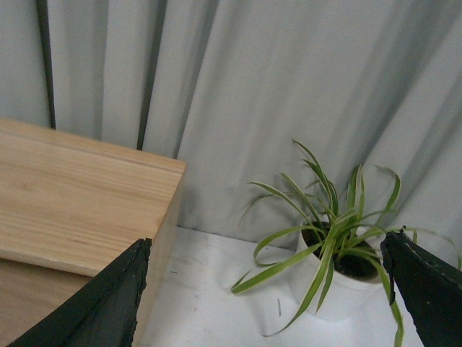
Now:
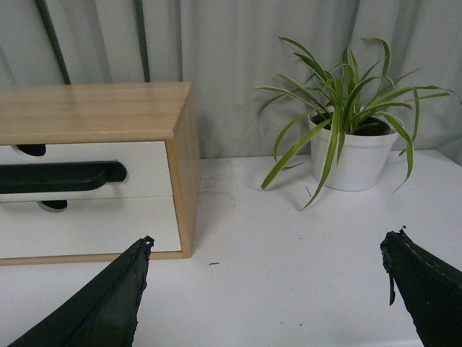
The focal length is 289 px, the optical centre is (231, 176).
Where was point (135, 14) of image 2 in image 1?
[145, 76]
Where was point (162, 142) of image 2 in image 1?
hidden
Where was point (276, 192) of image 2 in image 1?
[244, 299]
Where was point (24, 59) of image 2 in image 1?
[8, 87]
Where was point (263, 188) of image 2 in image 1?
[232, 292]
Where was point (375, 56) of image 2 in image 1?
[385, 184]
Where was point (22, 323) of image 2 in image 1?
out of view
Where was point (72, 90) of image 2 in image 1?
[50, 144]
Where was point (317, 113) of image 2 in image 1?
[311, 226]
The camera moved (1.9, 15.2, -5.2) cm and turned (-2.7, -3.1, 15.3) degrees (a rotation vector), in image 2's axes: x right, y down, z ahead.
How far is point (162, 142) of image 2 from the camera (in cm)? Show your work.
Match in image 1: hidden, so can't triangulate
Estimated depth ≈ 33.3 cm
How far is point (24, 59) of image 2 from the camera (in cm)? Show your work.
Match in image 1: (8, 87)
Lens distortion: small
Corrected for the turn = (8, 87) rotated by (2.7, 3.1, -15.3) degrees = (13, 135)
Disparity in y = 135 - 59 = 76 px
Pixels from centre = 135 - 176 = -41 px
Depth = (focal length × move down - pixels from centre × move ahead) / disparity = (289 × 15.2 - (-41) × (-5.2)) / 76 = (4392.8 - 213.2) / 76 = 4179.6 / 76 = 55.0 cm
